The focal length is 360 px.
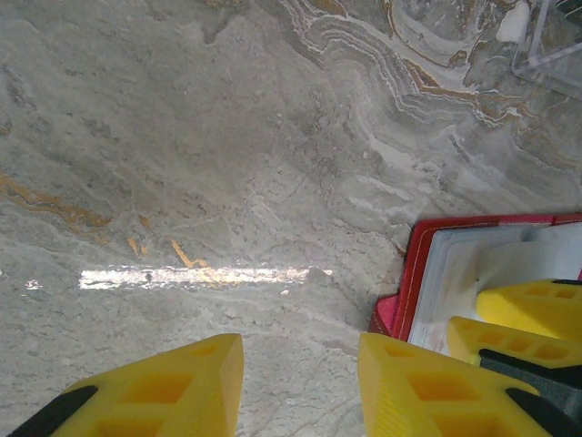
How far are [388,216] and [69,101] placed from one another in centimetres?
12.9

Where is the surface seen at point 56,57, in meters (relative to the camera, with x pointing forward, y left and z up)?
(0.098, 0.066, 0.045)

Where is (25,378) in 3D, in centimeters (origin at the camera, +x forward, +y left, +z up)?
(12.5, 9.5, -5.6)

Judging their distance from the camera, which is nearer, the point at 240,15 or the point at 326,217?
the point at 240,15

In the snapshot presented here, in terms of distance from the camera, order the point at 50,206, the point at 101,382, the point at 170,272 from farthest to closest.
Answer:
the point at 170,272 > the point at 50,206 > the point at 101,382

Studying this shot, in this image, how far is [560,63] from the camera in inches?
6.68

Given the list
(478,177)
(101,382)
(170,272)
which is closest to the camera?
(101,382)

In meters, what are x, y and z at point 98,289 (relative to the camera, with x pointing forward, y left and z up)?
(0.124, 0.069, -0.025)

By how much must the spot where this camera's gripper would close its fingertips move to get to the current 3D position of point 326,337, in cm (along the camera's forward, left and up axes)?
(8.2, -1.4, -2.3)

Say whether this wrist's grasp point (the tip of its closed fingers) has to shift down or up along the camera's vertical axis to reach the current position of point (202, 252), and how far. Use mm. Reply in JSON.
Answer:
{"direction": "up", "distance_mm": 22}

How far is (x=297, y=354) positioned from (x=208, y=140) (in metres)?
0.109

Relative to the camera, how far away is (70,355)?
0.421 ft

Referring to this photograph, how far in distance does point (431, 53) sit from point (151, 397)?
0.495 feet

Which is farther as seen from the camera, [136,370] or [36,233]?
[36,233]

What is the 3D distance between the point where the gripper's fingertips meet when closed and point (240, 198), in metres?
0.062

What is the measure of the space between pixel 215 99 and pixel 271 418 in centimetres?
15.4

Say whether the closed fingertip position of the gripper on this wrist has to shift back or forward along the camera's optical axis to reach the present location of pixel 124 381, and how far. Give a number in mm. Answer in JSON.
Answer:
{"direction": "back", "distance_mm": 27}

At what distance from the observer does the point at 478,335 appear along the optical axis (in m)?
0.159

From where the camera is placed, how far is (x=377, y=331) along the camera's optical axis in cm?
18.3

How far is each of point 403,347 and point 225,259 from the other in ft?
0.261

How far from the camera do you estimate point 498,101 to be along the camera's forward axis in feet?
0.543

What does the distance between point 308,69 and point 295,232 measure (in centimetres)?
6.2

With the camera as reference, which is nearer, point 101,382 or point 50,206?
point 101,382

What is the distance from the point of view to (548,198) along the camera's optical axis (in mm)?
206

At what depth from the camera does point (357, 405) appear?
0.203m

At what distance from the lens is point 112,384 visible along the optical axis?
0.211 feet

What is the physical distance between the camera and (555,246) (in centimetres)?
21.5
